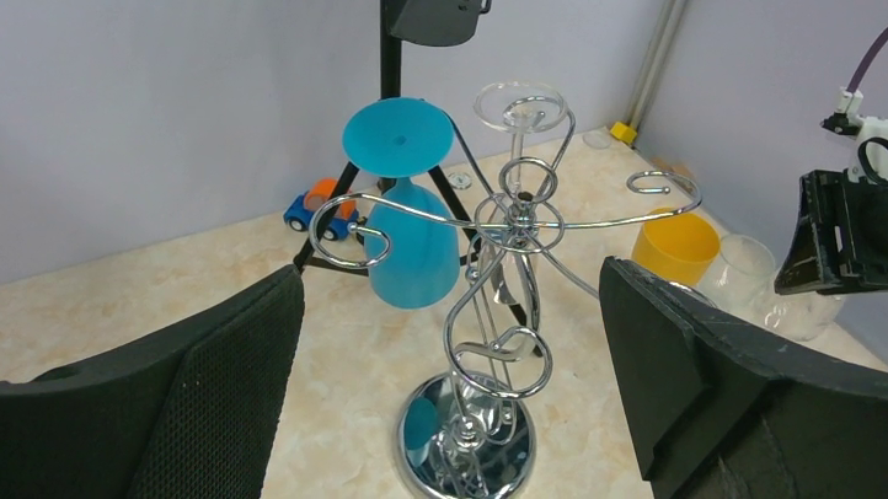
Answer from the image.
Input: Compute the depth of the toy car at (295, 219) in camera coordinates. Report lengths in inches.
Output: 29 in
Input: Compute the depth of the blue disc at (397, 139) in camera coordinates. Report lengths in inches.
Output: 14 in
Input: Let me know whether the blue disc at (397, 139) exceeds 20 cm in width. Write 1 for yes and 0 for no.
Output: 0
